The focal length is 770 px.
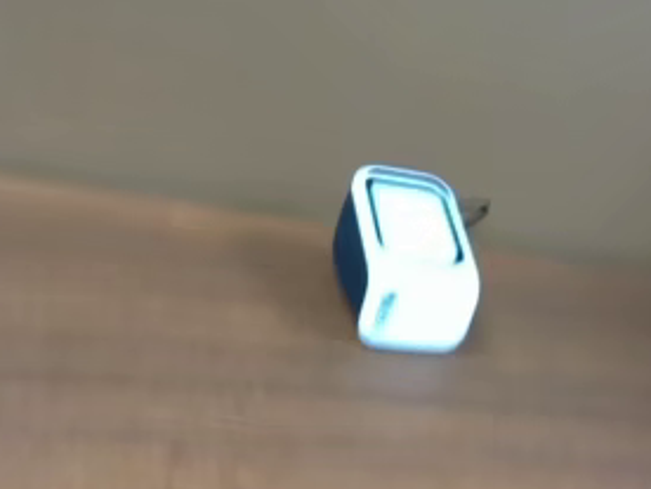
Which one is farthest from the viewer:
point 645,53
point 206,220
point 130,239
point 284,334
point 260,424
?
point 645,53

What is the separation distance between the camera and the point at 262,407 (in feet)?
1.563

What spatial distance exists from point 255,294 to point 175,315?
2.85 inches

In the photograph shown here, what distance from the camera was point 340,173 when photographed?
27.62 inches

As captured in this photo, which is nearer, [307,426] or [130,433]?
[130,433]

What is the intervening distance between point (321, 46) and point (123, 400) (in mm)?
337

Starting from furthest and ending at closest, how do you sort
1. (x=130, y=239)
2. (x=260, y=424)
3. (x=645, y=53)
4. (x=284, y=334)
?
(x=645, y=53) > (x=130, y=239) > (x=284, y=334) > (x=260, y=424)

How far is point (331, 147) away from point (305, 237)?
8.5cm

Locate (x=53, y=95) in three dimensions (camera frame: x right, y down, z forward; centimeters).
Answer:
(-22.2, -12.1, 60.5)

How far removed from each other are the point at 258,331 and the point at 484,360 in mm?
179

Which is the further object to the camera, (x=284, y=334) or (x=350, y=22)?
(x=350, y=22)

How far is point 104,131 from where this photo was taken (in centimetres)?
63.1

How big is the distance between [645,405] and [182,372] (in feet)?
1.180

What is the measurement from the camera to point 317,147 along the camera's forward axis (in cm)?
68.2

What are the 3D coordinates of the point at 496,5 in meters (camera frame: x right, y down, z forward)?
(0.140, -0.198, 0.644)

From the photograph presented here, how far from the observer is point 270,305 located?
1.863ft

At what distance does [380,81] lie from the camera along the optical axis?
0.660 m

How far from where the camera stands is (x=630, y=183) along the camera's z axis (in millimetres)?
774

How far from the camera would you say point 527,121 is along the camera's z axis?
0.713 metres

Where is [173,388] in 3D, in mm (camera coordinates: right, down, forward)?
(-95, 88, 466)

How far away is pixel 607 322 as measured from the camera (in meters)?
0.701

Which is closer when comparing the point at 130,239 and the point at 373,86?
the point at 130,239

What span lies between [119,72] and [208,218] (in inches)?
5.55
